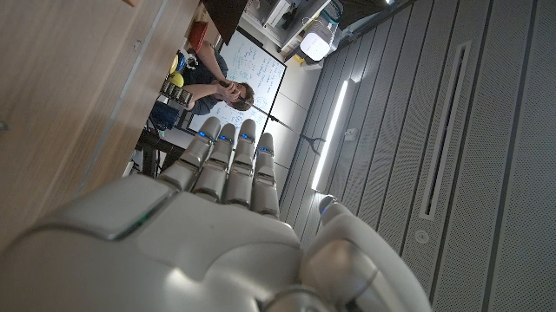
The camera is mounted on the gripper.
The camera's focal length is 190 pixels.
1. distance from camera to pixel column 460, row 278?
40.1 in
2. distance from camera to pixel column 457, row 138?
49.1 in
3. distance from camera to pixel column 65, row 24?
6.1 in
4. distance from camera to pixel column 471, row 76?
51.0 in
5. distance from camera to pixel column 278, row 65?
94.5 in
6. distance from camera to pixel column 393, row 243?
53.1 in
